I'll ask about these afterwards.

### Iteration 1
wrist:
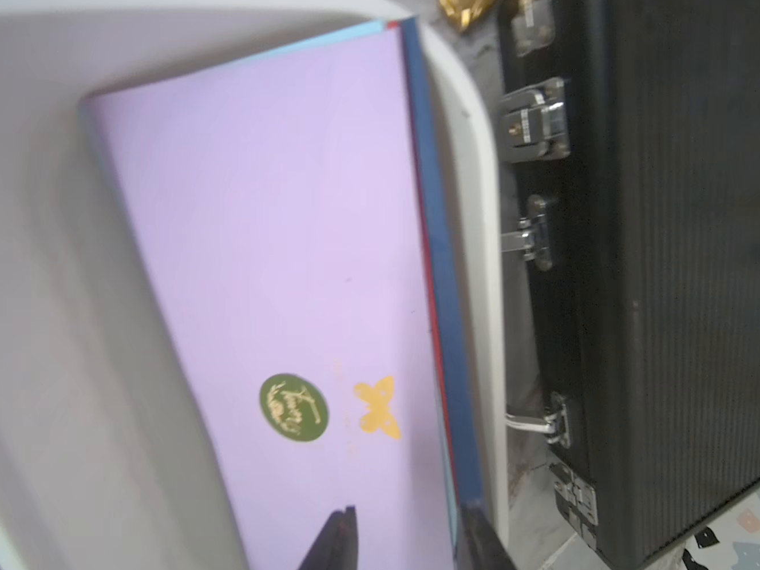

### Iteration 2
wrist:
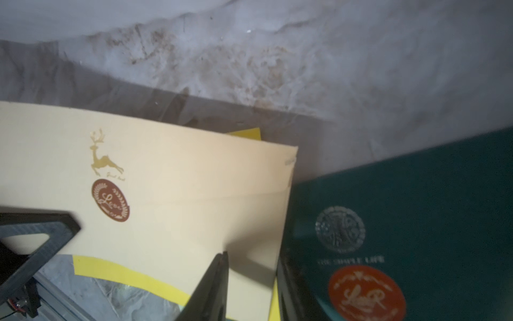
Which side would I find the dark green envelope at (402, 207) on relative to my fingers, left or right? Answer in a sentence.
Pretty sure it's right.
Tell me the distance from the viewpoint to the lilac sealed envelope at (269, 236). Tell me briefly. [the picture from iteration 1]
Around 0.126 m.
